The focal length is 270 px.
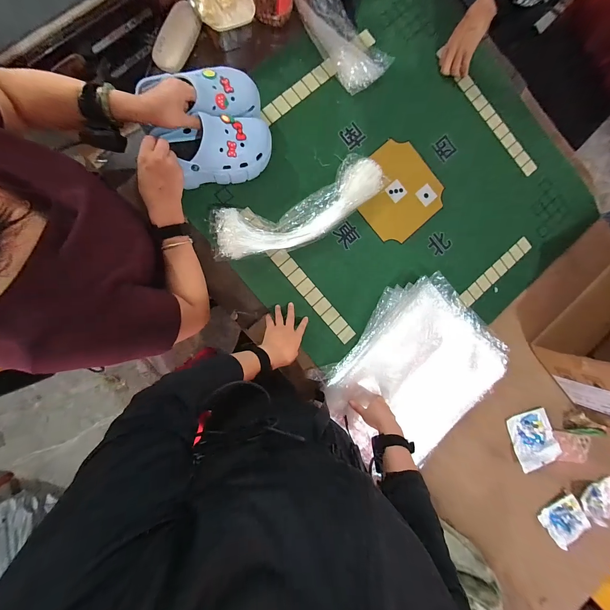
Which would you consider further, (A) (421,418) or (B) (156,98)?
(A) (421,418)

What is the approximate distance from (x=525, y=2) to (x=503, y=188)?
340mm

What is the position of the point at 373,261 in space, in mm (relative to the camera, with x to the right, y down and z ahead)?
(169, -107, 669)

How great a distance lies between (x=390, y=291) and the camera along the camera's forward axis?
64.9 cm

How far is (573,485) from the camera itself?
2.376 ft

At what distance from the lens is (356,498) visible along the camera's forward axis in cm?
24.7

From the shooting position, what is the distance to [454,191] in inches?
28.28

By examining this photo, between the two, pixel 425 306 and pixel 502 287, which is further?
pixel 502 287

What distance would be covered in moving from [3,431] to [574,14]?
260.3cm

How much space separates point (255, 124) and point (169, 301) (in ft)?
1.27

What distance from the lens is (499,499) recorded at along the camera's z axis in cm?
70.4

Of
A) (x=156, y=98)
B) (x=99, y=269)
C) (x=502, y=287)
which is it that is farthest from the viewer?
(x=502, y=287)

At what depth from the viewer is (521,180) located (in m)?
0.69

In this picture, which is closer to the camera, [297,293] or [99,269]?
[99,269]

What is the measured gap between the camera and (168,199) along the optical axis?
501 millimetres

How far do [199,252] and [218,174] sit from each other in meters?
0.17

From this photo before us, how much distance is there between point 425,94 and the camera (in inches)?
26.56

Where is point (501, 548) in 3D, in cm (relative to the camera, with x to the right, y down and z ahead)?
(51.6, 63.7, 71.2)

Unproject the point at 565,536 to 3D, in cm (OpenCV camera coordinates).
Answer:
(67.8, 60.1, 70.6)

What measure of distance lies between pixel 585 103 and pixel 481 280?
2.853 ft

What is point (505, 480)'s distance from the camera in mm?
701

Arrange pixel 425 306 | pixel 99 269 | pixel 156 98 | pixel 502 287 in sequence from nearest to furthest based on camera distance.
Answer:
pixel 99 269
pixel 156 98
pixel 425 306
pixel 502 287

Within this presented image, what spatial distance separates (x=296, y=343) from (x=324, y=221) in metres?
0.29
